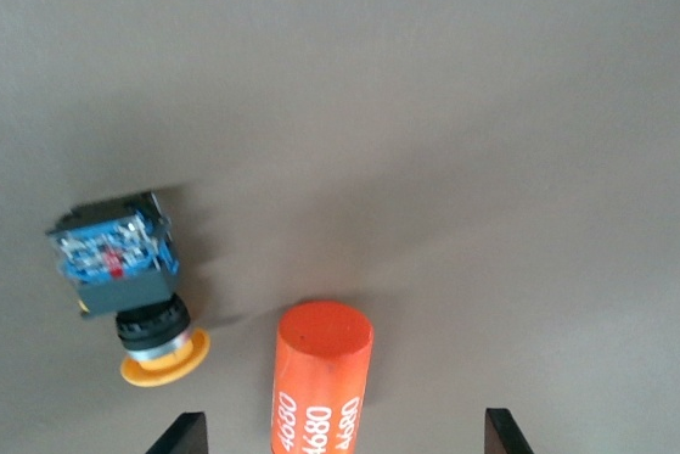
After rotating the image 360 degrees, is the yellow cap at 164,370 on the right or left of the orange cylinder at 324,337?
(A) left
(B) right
A
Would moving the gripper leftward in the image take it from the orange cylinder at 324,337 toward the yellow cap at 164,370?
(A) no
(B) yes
B
